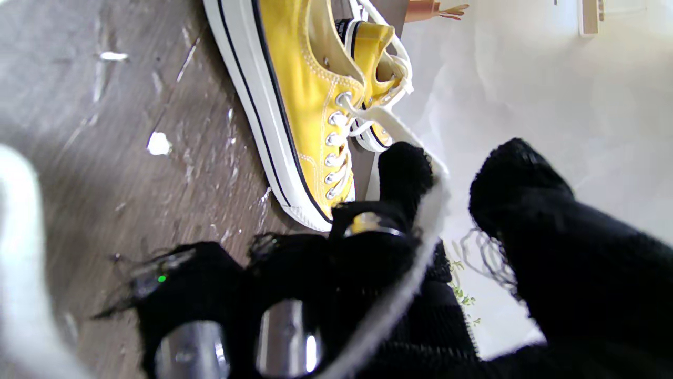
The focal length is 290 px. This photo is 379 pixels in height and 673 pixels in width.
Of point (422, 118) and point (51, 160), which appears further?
point (422, 118)

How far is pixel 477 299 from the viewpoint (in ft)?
1.584

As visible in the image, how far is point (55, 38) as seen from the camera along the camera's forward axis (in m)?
0.089

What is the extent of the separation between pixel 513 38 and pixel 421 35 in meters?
0.194

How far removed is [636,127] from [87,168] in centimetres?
71.7

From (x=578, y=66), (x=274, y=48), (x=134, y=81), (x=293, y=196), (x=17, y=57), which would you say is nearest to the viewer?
(x=17, y=57)

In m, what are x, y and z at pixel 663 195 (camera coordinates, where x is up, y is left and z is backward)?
(-0.002, -0.521, -0.442)

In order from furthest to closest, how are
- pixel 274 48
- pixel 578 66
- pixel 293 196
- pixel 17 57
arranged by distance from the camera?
1. pixel 578 66
2. pixel 293 196
3. pixel 274 48
4. pixel 17 57

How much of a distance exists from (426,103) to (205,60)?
0.547 m

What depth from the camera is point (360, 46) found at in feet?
0.943

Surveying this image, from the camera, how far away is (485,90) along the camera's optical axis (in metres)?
0.577

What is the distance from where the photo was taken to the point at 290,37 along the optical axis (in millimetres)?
158

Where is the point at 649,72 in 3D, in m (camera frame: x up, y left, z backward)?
(0.213, -0.552, -0.490)

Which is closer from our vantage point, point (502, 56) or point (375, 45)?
point (375, 45)

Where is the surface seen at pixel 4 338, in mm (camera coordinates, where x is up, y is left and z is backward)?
(-44, 100, -84)

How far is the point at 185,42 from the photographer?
0.136m

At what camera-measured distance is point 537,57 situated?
562 millimetres

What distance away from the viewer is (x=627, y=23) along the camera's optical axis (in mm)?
523

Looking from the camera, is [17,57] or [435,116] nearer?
[17,57]

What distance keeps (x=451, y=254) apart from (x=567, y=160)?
10.23 inches

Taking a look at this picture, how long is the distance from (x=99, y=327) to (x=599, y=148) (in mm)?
677

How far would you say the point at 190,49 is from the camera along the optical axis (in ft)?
0.458

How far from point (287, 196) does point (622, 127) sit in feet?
1.979
